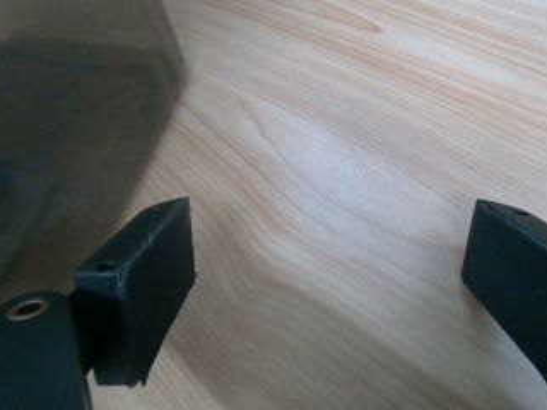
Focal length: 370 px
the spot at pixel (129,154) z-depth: 14 cm
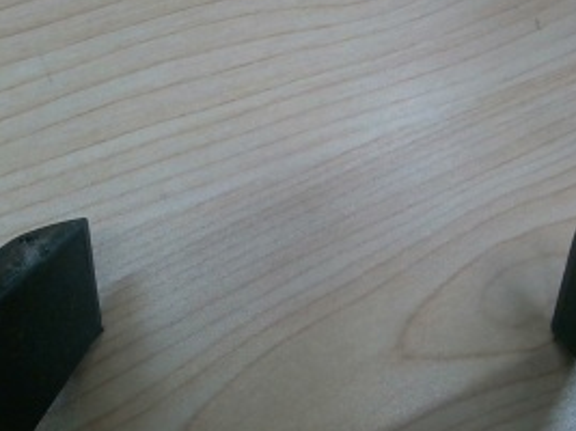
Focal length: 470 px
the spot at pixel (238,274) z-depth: 10 cm
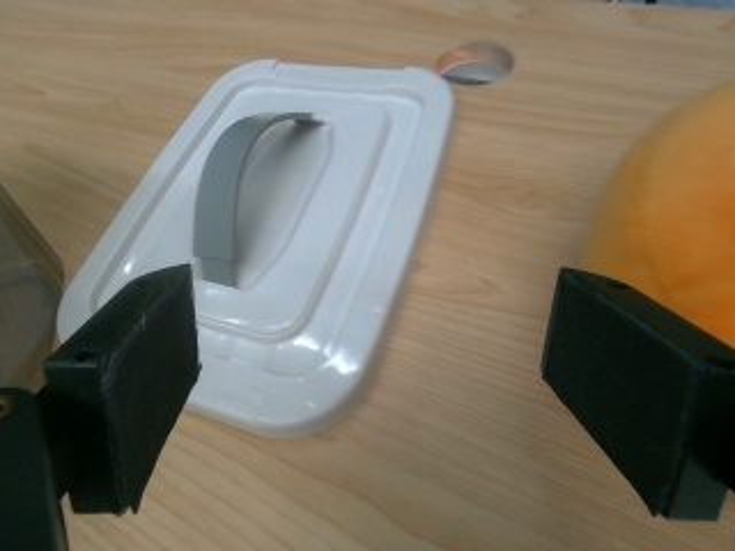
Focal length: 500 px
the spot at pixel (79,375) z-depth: 6 cm
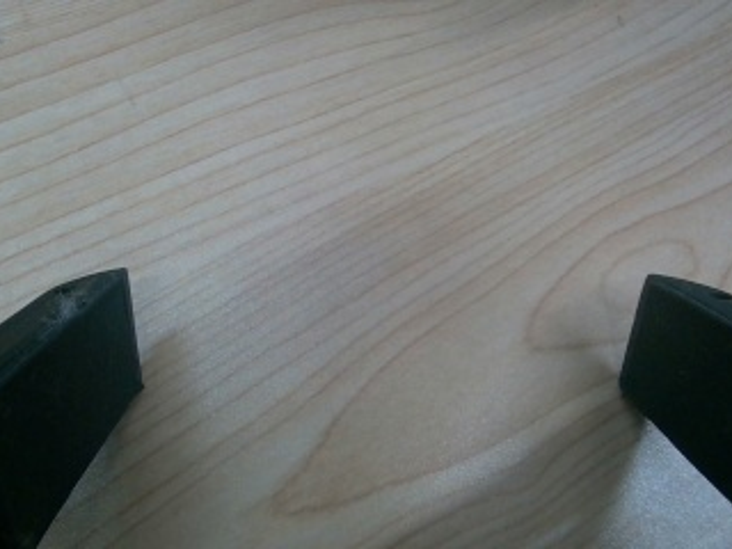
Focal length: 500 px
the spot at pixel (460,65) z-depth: 13 cm
